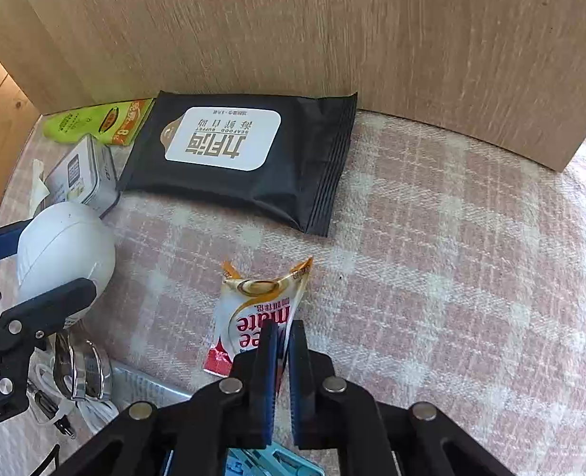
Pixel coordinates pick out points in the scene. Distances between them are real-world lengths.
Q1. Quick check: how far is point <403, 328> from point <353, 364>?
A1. A straight line from point <403, 328> to point <353, 364> would be 0.03 m long.

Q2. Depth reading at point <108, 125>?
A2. Seen from the camera, point <108, 125> lies at a depth of 0.24 m.

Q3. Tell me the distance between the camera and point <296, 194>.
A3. In this image, the depth of point <296, 194> is roughly 0.17 m.

